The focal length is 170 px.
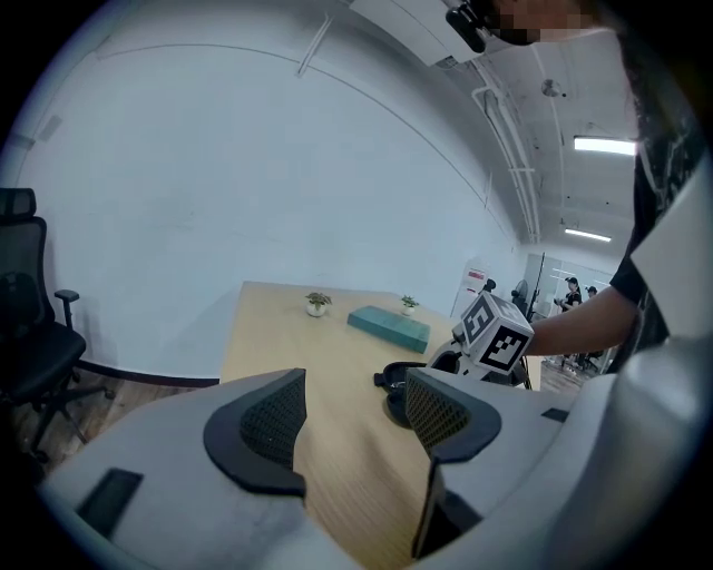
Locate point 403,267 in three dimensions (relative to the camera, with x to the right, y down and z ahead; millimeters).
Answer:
(403, -153, 1404)

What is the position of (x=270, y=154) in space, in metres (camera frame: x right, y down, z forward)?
(-0.461, -0.701, 0.699)

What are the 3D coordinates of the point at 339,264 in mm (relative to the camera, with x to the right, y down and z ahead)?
(-115, -139, 1085)

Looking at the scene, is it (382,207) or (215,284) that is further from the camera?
(382,207)

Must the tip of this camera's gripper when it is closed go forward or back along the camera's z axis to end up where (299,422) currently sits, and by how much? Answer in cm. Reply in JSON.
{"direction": "back", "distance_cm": 3.4}

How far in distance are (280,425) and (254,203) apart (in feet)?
3.191

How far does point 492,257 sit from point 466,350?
11.111ft

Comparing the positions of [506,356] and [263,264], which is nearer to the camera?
[506,356]

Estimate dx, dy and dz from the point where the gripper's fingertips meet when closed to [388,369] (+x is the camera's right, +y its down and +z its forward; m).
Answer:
(0.050, 0.102, 0.180)

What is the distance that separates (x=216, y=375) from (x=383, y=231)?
154.7 centimetres

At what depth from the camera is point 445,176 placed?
4.648 ft

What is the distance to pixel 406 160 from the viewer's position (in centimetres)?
113.9

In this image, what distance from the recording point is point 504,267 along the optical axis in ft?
10.352

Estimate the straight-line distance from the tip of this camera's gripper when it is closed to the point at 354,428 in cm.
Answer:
16.2

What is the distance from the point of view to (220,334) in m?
0.799

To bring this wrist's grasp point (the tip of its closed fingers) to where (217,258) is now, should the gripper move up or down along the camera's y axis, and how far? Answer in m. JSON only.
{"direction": "up", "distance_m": 0.191}

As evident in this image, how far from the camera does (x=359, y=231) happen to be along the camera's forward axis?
1096 mm

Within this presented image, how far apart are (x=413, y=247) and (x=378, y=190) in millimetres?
582

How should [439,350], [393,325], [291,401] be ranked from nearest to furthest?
[291,401]
[439,350]
[393,325]

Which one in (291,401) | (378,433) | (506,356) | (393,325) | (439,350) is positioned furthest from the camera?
(393,325)

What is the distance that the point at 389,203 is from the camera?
1.160m

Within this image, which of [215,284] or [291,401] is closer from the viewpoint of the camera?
[291,401]

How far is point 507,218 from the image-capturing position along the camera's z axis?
272.8 centimetres

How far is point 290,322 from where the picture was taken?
1.506ft

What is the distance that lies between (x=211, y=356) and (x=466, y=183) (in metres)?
2.920

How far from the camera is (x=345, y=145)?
0.883 m

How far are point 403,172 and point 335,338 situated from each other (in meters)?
1.340
